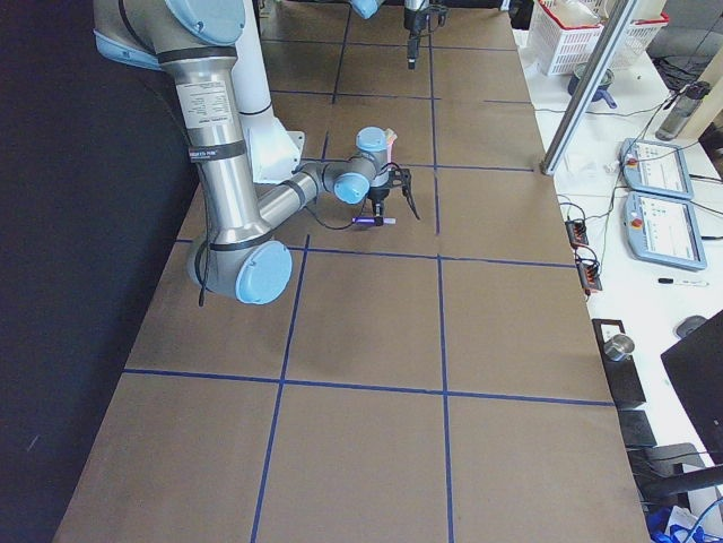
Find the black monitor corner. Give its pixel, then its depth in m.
(695, 362), 0.903 m
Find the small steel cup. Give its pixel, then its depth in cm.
(618, 346), 108.5 cm
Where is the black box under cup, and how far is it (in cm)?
(624, 378), 106.6 cm
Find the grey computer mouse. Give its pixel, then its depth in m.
(690, 324), 1.184 m
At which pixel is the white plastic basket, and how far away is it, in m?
(643, 24), 1.807 m
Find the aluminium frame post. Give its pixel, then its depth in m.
(586, 36), 1.795 m
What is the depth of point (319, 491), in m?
0.888
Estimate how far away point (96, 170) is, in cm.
99.6
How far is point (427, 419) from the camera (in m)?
0.973
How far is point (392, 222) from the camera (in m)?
1.313
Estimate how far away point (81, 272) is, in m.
0.986
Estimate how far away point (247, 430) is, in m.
0.958
